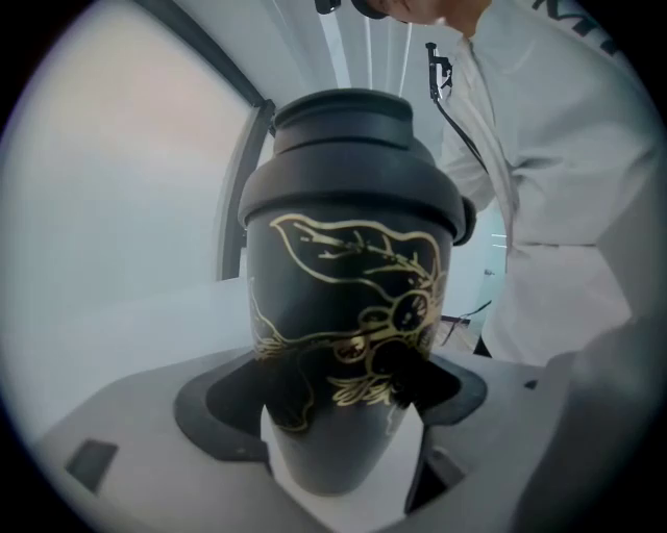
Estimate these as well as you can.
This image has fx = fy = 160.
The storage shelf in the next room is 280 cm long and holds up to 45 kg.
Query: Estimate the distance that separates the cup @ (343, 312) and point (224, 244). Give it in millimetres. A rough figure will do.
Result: roughly 976 mm
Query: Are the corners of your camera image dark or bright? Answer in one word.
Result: Dark
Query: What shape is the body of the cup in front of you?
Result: It is round and tapers so that it is narrower at the bottom.
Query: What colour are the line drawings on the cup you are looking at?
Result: The line drawings are gold.
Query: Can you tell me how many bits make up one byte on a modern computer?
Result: Eight bits
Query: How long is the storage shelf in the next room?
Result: 280 cm
